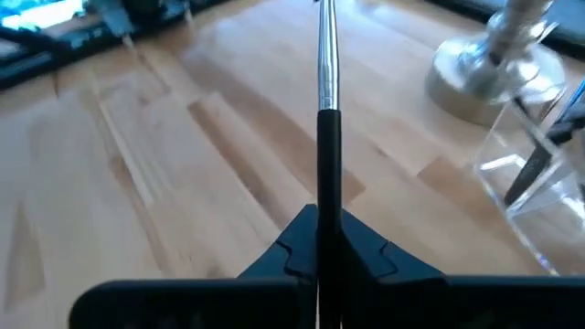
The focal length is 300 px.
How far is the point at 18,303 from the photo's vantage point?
236 mm

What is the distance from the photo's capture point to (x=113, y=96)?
39.5 centimetres

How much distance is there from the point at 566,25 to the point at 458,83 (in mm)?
219

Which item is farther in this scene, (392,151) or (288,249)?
(392,151)

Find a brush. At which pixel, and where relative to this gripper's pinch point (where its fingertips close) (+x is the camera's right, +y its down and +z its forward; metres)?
(326, 119), offset (-0.002, -0.031, -0.026)

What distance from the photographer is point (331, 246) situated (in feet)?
0.28

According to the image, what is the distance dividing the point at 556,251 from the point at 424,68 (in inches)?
9.49

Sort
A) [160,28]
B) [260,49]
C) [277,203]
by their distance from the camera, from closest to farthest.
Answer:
[277,203] → [260,49] → [160,28]

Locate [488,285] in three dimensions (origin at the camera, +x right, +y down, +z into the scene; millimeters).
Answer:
(23, 14, 35)

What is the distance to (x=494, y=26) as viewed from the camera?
28.1 centimetres

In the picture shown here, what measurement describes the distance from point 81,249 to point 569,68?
21.49 inches

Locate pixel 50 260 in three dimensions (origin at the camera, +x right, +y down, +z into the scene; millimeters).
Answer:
(-216, 84, 257)

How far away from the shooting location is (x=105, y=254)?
0.839ft

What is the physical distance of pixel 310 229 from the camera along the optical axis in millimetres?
81

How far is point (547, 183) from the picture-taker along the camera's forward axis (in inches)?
8.68

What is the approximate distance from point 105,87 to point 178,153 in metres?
0.19

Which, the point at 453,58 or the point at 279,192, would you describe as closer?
the point at 279,192

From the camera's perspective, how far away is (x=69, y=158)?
33.2cm
